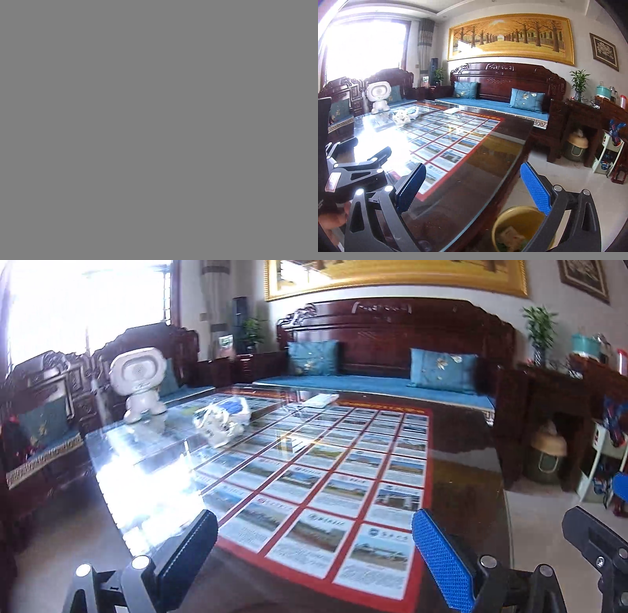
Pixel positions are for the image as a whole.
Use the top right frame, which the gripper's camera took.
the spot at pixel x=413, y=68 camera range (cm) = 220
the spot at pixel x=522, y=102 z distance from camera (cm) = 151
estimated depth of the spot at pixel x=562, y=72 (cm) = 122
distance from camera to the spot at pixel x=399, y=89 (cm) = 195
